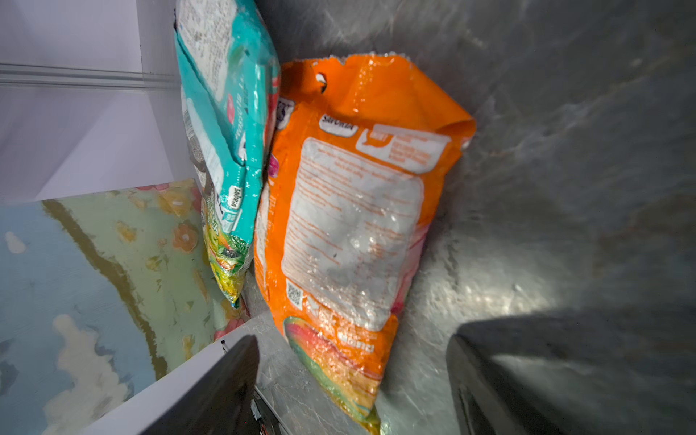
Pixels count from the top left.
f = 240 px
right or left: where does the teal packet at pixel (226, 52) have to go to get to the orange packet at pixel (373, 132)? right
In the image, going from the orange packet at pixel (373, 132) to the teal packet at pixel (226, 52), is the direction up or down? up
